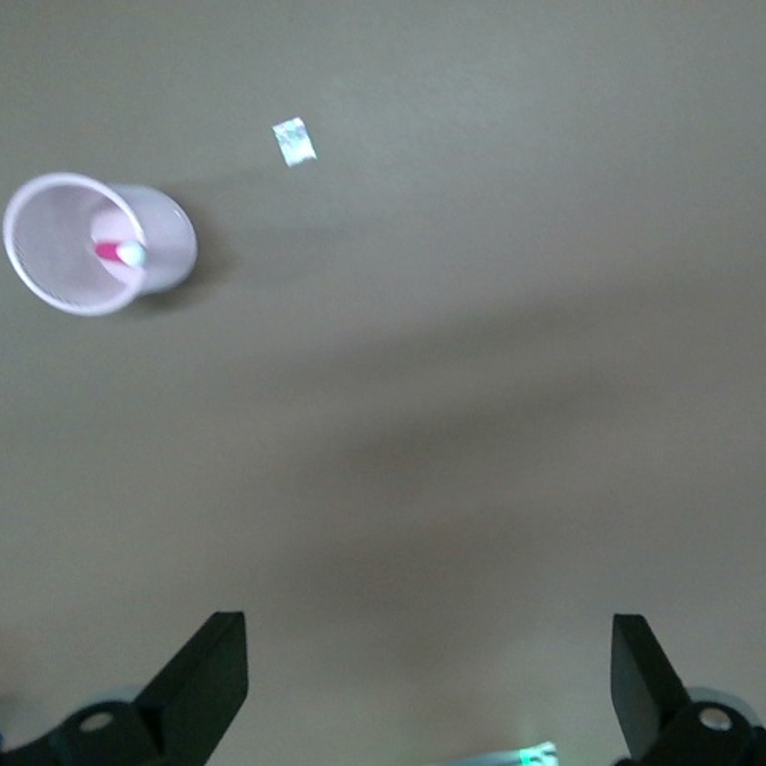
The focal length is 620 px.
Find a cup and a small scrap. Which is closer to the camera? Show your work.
Cup: pixel (47, 264), depth ≈ 42.1 cm
Small scrap: pixel (292, 142), depth ≈ 48.2 cm
Compare the depths: 42.1 < 48.2
Answer: cup
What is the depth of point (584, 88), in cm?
48.2
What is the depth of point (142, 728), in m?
0.102
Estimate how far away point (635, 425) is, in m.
0.568
